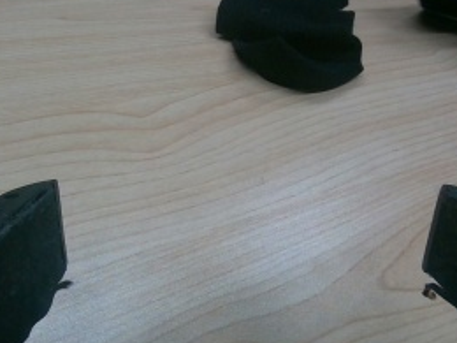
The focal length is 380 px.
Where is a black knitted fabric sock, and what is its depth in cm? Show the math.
Location: (285, 21)
Edges: (222, 36), (354, 36)
Apparent size = 354 - 222 = 132 px
True size ≈ 8.1 cm
Depth = focal length · true size / apparent size = 380 · 8.1 / 132 = 23.3 cm
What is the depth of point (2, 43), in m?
0.22
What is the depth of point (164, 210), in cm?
15.1
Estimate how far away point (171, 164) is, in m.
0.17
